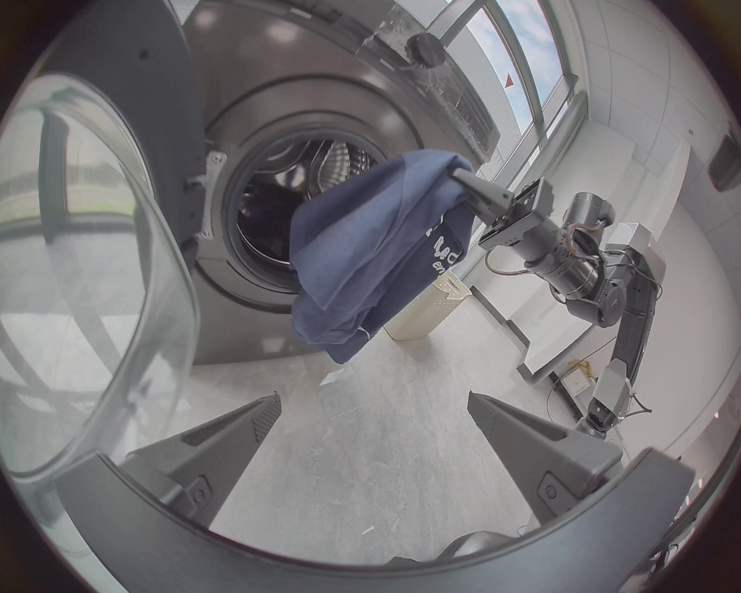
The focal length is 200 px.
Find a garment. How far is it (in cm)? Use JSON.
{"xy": [371, 247], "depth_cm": 17.8}
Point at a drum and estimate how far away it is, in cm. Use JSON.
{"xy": [285, 207], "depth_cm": 53.4}
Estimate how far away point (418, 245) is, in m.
0.217
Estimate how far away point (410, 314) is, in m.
0.870
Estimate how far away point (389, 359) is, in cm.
84.4
